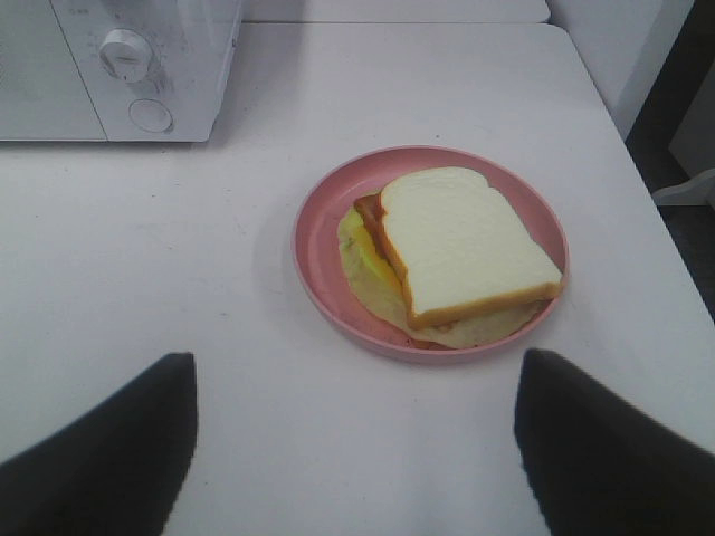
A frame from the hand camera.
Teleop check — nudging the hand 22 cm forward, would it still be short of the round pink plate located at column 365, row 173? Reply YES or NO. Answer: YES
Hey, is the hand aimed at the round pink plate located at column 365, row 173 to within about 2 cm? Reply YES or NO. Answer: NO
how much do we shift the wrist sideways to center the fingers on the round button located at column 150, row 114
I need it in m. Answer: left: 0.173 m
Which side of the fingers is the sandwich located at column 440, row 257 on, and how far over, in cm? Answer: right: 6.4 cm
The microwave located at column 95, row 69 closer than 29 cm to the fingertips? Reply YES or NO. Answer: NO
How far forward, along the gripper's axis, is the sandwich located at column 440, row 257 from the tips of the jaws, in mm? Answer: about 259 mm
